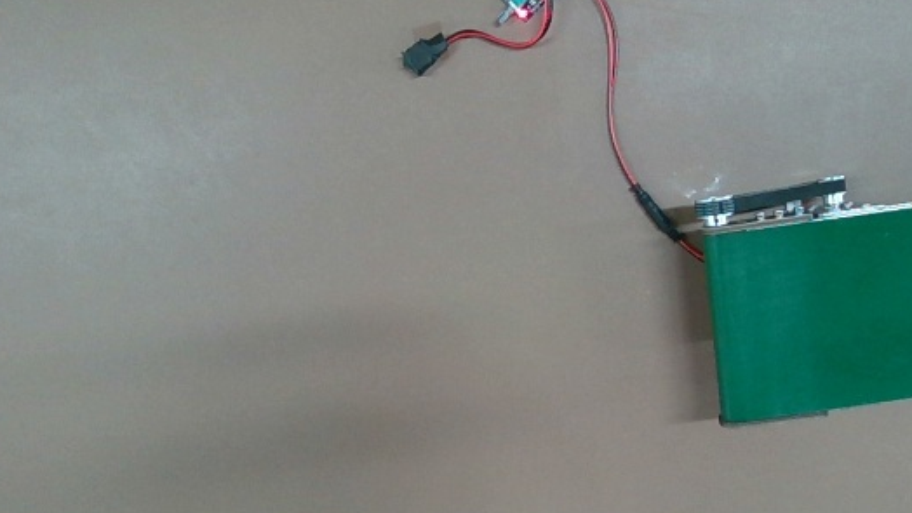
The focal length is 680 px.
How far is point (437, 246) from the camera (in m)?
0.58
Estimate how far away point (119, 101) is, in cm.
56.3
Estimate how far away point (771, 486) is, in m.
0.60
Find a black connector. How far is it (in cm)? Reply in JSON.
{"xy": [427, 51], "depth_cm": 53.7}
